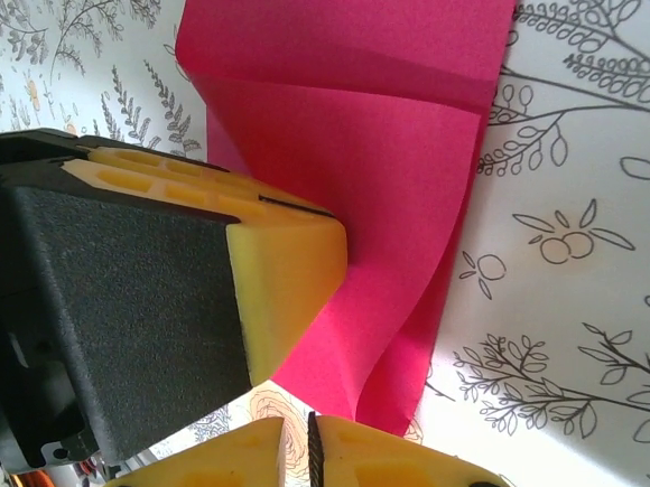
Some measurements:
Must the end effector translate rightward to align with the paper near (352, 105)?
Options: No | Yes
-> Yes
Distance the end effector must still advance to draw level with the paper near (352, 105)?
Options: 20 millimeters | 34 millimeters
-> 34 millimeters
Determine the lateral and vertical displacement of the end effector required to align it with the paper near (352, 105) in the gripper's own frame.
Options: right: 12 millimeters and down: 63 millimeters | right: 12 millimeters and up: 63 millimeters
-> right: 12 millimeters and up: 63 millimeters
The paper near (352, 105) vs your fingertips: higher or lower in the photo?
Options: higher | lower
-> higher
